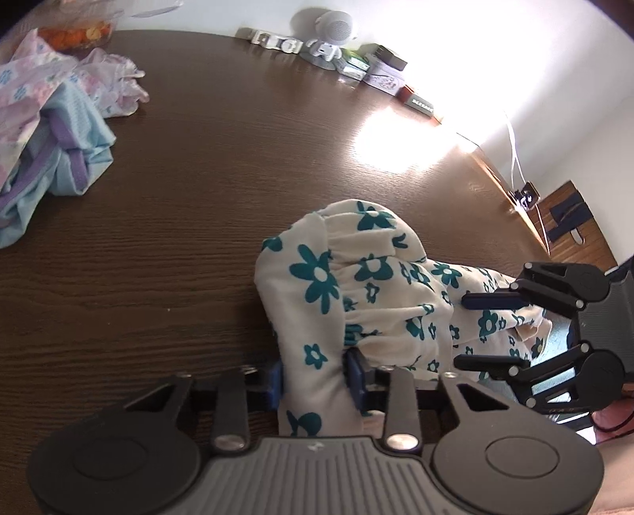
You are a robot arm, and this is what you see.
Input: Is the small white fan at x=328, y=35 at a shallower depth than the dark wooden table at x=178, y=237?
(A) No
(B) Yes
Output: A
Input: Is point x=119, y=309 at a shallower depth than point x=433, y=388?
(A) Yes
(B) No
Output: B
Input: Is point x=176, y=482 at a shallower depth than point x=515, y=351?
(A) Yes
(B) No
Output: A
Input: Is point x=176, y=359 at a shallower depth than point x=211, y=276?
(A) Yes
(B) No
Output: A
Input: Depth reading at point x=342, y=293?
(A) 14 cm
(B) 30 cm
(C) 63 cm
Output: A
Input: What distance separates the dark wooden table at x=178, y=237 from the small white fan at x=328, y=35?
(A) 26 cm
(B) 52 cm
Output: B
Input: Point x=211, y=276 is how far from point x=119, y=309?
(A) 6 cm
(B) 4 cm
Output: A
